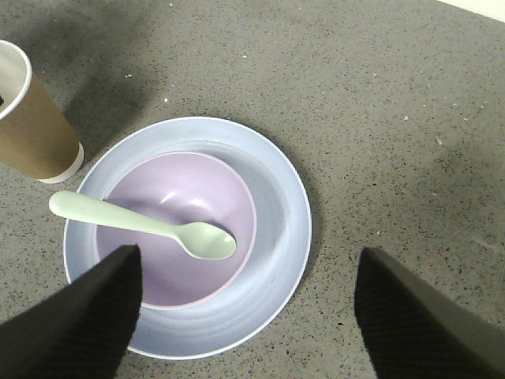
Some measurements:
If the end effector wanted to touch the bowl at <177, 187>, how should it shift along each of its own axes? left: 69 mm, down: 72 mm and forward: 245 mm
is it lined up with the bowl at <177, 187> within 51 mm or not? no
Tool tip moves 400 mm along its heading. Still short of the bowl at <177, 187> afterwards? no
